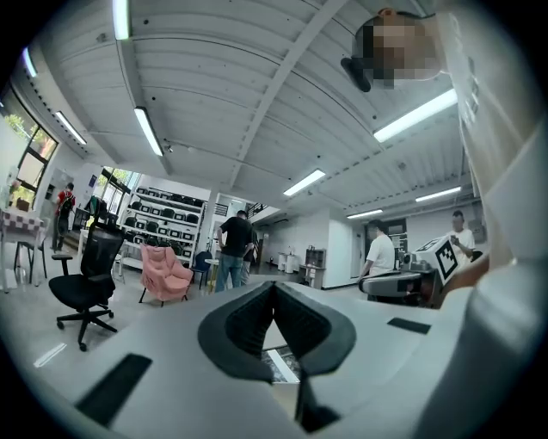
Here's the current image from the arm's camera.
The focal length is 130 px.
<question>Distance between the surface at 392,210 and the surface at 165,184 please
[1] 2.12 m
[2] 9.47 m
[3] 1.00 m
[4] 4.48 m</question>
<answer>2</answer>
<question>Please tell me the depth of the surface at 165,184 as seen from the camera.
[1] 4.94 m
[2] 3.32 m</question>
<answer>1</answer>
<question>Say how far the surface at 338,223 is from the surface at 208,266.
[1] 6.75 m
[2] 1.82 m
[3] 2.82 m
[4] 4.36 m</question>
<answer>4</answer>
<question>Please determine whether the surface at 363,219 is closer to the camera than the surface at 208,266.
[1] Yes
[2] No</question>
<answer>2</answer>
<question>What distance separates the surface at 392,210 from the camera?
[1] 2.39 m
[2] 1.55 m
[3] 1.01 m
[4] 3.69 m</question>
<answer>4</answer>
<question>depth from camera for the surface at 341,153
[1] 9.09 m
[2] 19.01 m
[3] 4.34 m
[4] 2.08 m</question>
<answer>4</answer>
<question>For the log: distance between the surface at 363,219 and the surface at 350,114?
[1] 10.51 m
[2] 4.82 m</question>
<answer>2</answer>
